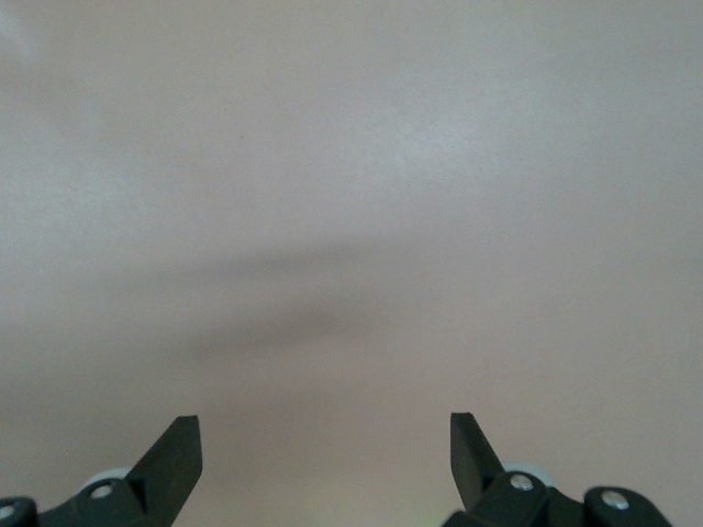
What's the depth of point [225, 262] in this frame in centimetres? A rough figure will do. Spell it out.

sixty-one centimetres

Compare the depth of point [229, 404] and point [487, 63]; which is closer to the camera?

point [487, 63]

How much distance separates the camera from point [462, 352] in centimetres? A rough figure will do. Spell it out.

sixty-two centimetres

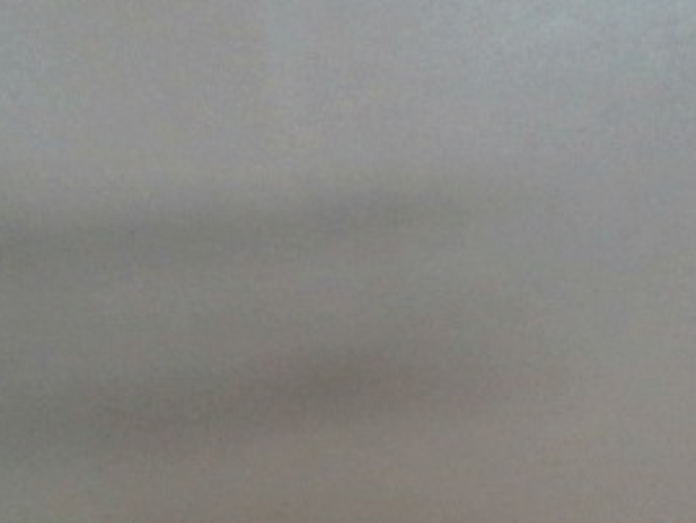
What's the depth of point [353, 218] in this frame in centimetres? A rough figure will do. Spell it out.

sixty centimetres

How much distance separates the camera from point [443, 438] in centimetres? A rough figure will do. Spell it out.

sixty-two centimetres

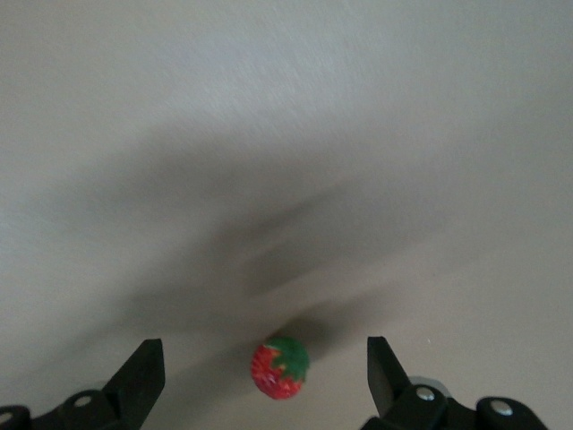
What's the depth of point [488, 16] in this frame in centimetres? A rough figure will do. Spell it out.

seventeen centimetres

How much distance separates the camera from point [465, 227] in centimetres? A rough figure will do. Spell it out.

twenty centimetres

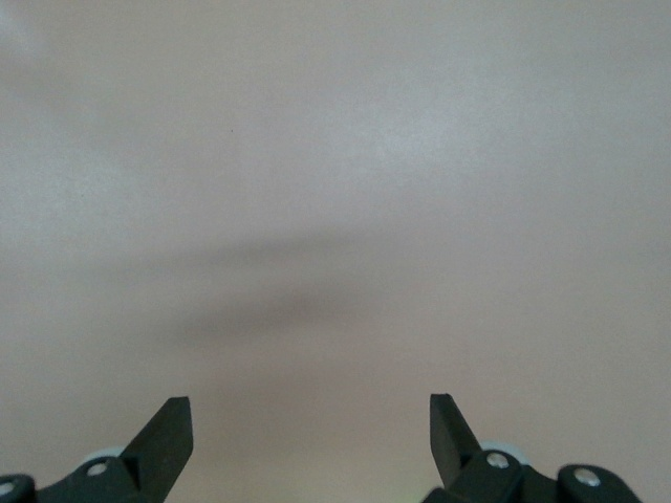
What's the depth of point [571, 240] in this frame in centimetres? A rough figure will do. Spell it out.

fifty-nine centimetres

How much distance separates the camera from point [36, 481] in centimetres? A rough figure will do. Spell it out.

sixty-six centimetres

